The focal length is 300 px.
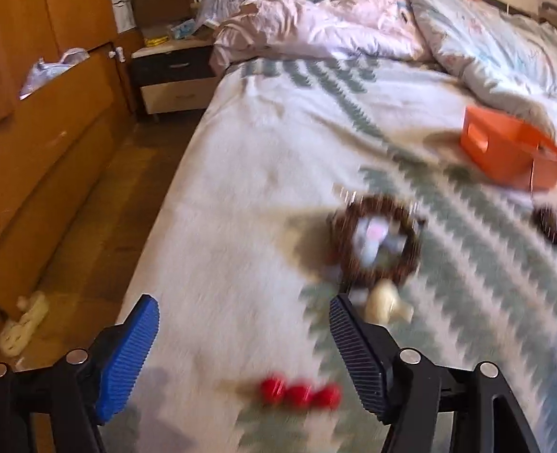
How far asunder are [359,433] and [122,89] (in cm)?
164.5

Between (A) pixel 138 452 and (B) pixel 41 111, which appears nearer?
(A) pixel 138 452

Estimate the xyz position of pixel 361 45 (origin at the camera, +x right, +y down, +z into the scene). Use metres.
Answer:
(0.266, -0.533, 0.747)

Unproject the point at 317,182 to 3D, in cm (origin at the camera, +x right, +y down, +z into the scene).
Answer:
(4.7, -5.2, 34.8)

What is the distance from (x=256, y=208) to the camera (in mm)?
317

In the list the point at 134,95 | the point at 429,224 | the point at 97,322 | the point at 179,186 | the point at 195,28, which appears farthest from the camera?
the point at 134,95

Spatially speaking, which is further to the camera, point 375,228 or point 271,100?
point 271,100

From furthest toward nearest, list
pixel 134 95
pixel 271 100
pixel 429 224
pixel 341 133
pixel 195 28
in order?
pixel 134 95
pixel 195 28
pixel 271 100
pixel 341 133
pixel 429 224

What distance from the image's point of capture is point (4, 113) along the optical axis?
39.5cm

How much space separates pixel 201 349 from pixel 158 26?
1795mm

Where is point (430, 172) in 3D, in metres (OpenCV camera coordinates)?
(0.213, -0.072, 0.368)

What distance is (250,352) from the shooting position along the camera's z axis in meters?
0.205

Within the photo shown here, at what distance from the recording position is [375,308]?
0.686 ft

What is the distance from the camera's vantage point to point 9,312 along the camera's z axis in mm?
513

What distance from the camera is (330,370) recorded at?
0.196 metres

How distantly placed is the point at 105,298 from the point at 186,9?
1.507 metres

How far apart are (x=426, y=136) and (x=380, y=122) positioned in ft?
0.294

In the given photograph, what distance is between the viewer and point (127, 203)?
39.37 inches

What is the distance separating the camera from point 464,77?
2.156 ft

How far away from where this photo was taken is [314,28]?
717 millimetres

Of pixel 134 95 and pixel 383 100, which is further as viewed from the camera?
pixel 134 95

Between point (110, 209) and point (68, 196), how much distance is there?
0.205 metres

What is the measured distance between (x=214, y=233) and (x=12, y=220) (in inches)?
24.57
